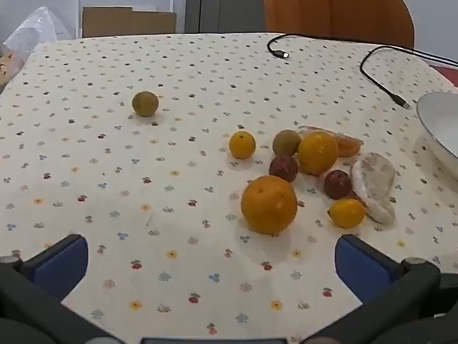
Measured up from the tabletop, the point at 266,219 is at 1.9 centimetres.
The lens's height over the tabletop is 20.9 centimetres.
